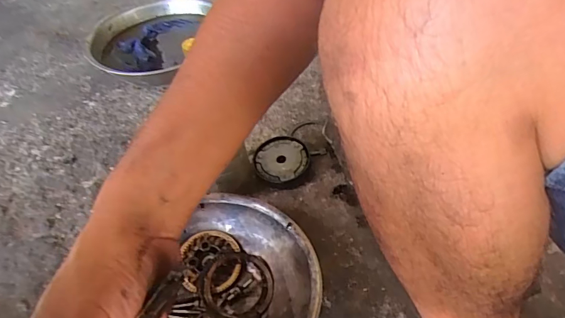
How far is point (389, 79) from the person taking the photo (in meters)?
0.170

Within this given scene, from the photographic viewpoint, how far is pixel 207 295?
0.629 meters

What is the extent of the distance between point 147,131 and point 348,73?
0.558 feet

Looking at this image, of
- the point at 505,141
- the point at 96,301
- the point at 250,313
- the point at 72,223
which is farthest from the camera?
the point at 72,223

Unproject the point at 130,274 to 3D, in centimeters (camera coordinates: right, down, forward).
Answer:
(-9.4, 7.2, 26.1)

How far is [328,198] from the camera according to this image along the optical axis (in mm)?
764

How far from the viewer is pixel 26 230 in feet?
2.500

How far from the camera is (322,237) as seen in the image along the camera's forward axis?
0.701m

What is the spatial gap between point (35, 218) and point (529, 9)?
85.1cm

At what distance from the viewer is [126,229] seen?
0.275 m

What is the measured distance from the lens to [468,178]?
193 mm

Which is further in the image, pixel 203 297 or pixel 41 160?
pixel 41 160

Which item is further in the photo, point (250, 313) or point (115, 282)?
point (250, 313)

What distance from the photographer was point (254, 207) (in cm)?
67.1

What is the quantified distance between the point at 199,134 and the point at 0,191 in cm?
72.4

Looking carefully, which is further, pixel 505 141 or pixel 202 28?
pixel 202 28

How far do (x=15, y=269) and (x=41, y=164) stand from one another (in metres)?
0.256

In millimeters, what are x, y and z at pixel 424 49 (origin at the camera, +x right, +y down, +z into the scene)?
(54, -41, 159)

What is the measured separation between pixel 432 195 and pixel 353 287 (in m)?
0.467

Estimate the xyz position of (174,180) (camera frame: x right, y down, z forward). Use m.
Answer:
(-0.078, 0.015, 0.302)

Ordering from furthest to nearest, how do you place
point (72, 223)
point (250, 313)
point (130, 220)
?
point (72, 223), point (250, 313), point (130, 220)

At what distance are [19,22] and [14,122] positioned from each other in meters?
0.491

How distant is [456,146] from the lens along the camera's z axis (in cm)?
18.3
